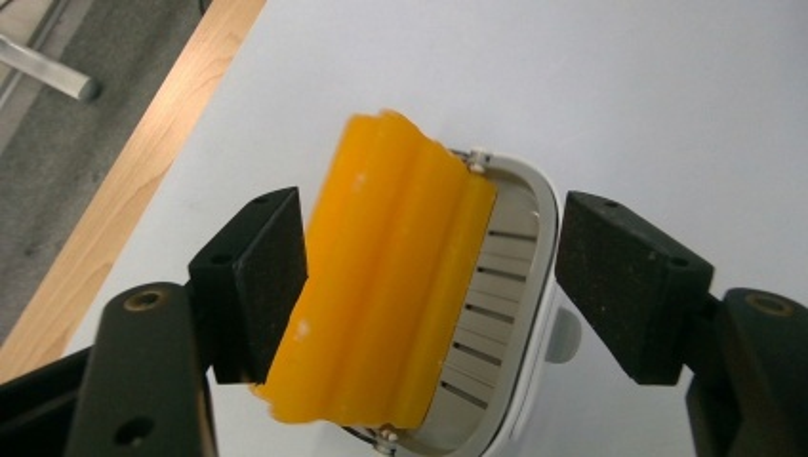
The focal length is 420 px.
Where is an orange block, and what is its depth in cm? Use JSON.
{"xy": [403, 212], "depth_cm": 15.5}
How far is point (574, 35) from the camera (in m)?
0.232
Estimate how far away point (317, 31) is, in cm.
26.6
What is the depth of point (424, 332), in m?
0.166
